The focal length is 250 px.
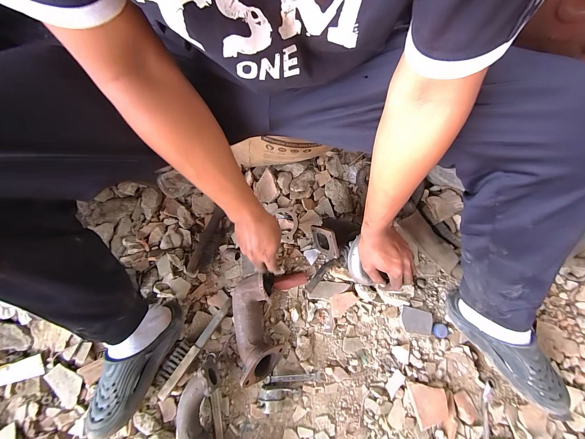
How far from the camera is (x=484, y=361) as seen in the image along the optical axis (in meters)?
0.578

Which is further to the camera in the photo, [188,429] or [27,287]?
[188,429]

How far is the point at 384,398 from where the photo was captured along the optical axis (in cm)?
54.7

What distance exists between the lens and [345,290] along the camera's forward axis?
0.607 metres

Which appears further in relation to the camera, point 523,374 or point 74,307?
point 523,374

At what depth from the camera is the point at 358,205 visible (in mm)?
681

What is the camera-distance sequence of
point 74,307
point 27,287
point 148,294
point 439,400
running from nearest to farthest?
point 27,287, point 74,307, point 439,400, point 148,294

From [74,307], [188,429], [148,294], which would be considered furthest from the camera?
[148,294]

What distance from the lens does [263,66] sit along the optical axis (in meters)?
0.259

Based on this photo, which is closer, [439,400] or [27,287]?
[27,287]

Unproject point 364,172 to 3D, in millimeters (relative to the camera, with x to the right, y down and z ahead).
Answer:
(181, -118, 624)

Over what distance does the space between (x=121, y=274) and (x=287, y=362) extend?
0.400 metres

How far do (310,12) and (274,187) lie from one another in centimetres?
45.7

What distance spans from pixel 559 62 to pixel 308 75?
25.9 cm

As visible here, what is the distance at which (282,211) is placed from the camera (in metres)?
0.668

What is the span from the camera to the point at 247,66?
0.256m

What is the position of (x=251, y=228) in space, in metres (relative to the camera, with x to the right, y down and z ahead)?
(-0.071, 0.015, 0.432)

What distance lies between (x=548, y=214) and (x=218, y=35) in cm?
47.0

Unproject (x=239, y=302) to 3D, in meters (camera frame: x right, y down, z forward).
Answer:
(-0.119, 0.188, 0.565)

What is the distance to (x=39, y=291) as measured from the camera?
0.333 meters

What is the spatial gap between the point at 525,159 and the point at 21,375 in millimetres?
1011

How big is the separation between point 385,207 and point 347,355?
388 millimetres

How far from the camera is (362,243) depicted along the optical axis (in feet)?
1.534
